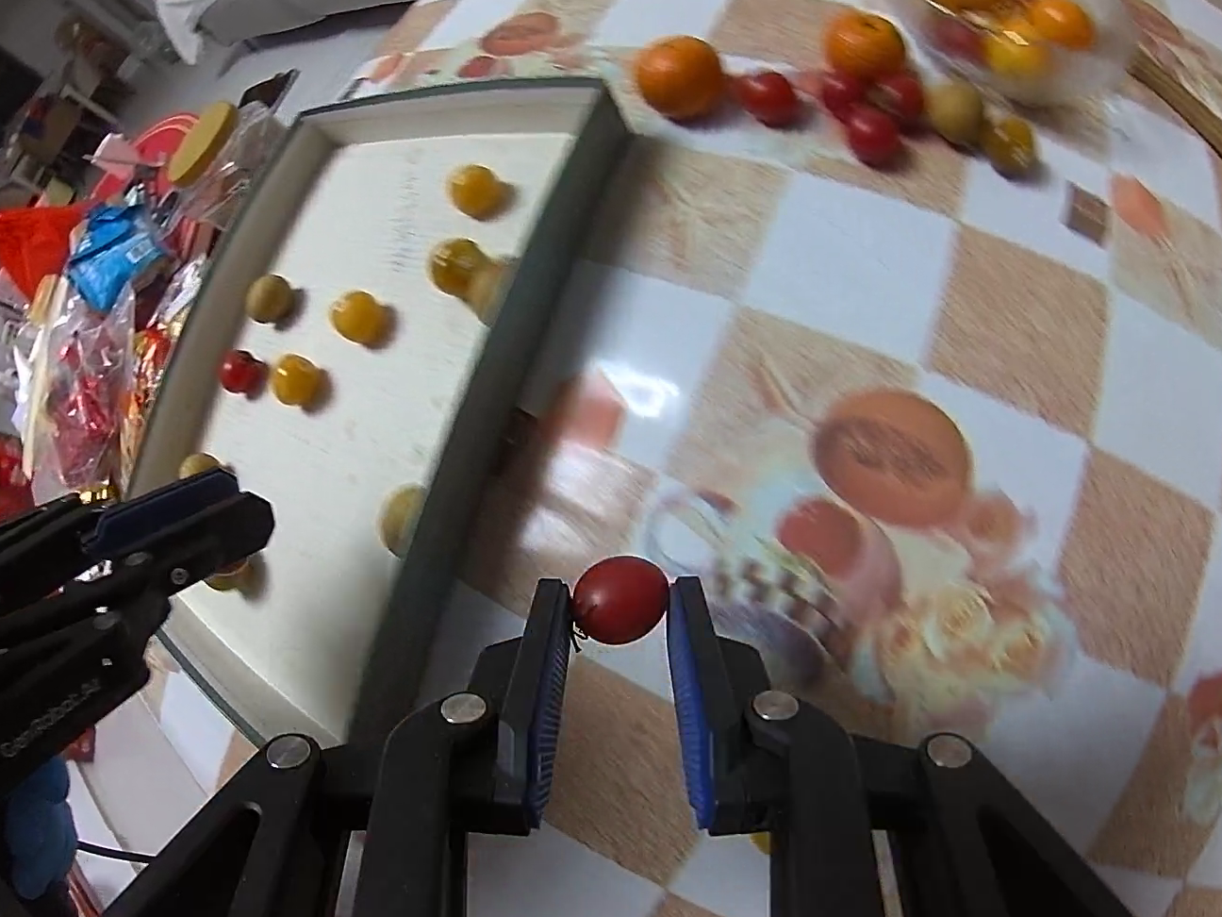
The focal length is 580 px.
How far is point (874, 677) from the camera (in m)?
0.15
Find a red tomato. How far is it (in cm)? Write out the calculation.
Position in the image: (622, 598)
Opposite edges: (619, 556), (619, 645)
Apparent size = 645 - 556 = 89 px
True size ≈ 1.9 cm
Distance from the camera = focal length * true size / apparent size = 580 * 1.9 / 89 = 12.4 cm
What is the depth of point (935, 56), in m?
0.18
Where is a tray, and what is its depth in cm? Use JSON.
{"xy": [536, 337], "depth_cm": 20.7}
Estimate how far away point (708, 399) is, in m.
0.19
